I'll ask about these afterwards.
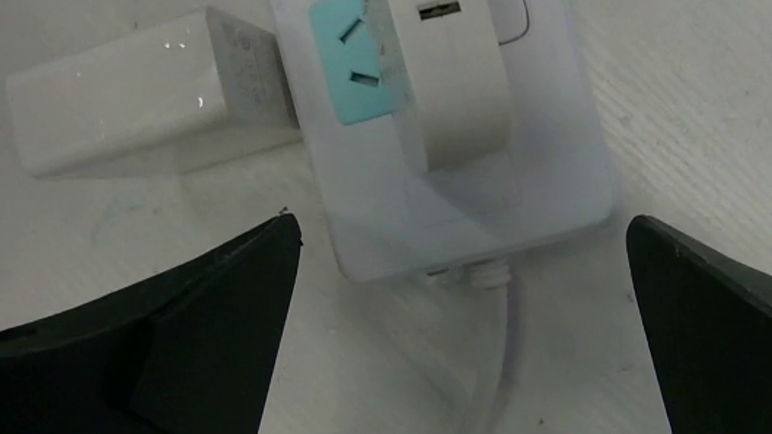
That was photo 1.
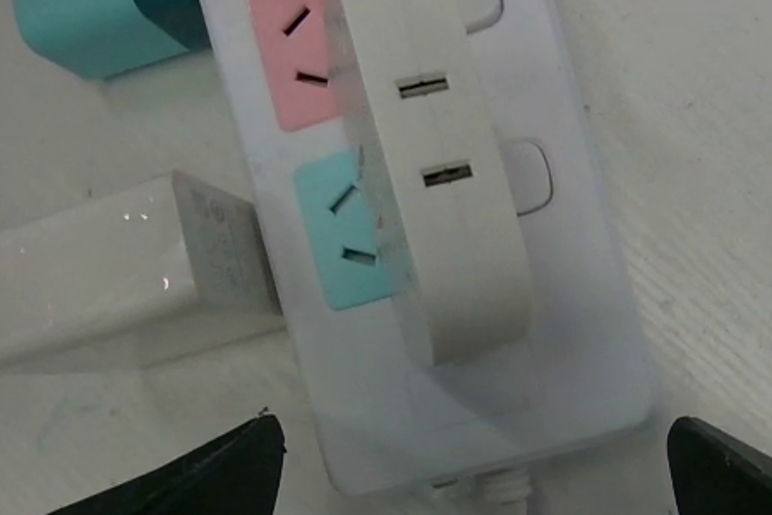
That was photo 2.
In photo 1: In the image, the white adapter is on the left.
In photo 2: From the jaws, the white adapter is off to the left as seen in the photo.
